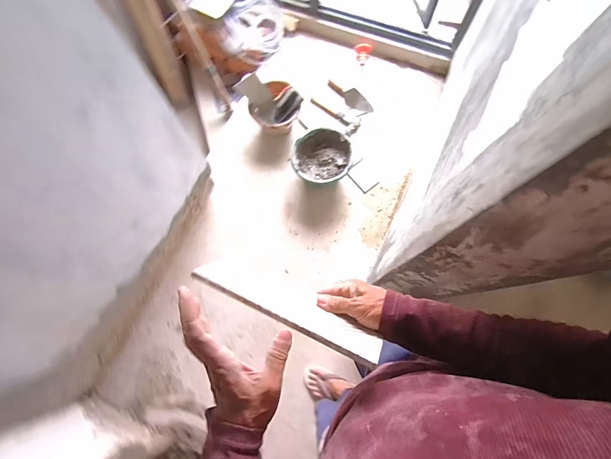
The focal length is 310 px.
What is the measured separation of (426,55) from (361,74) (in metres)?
0.31

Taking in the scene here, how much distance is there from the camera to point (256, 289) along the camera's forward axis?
4.316 feet

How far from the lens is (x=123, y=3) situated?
5.011ft

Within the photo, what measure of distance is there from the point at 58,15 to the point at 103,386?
1.26 meters

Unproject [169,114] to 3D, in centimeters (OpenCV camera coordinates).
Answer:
(-42.7, -36.0, 95.8)

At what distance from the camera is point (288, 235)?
1396 millimetres

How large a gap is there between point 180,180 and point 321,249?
0.65m

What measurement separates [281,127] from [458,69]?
79.3 centimetres

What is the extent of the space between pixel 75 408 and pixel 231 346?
55.4cm

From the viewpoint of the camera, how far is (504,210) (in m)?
0.30

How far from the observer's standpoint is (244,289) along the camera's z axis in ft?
4.21

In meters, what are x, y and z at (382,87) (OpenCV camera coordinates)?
(0.383, -0.706, 1.526)

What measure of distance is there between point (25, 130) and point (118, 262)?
505 mm

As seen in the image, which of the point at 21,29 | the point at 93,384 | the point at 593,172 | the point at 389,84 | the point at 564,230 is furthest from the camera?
the point at 389,84

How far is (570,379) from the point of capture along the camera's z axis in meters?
0.30

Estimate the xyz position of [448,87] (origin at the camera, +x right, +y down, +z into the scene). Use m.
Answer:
(0.636, -0.632, 1.366)

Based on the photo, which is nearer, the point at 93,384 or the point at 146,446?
the point at 146,446

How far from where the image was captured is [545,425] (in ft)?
0.59

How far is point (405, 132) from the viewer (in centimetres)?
142.8

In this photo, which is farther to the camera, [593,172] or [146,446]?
[146,446]

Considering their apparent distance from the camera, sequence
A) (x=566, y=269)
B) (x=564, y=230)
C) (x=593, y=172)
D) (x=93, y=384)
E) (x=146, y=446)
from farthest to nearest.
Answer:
1. (x=93, y=384)
2. (x=146, y=446)
3. (x=566, y=269)
4. (x=564, y=230)
5. (x=593, y=172)

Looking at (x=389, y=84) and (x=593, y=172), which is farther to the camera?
(x=389, y=84)

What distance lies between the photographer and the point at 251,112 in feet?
4.62
